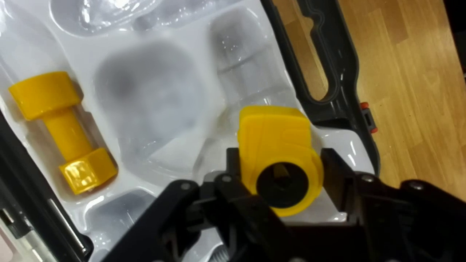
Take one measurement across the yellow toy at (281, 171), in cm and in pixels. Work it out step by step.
Physical size: about 6.7 cm
Endpoints: (275, 106), (286, 216)
Size in pixels = sqrt((286 - 275)^2 + (216 - 106)^2) = 111 px
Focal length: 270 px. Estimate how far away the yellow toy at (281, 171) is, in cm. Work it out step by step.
Depth = focal length * physical size / size in pixels = 270 * 6.7 / 111 = 16.3 cm
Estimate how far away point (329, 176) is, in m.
0.152
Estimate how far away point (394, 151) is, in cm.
38.4
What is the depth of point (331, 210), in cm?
19.1
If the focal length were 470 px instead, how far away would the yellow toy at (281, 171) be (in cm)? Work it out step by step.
Depth = focal length * physical size / size in pixels = 470 * 6.7 / 111 = 28.4 cm
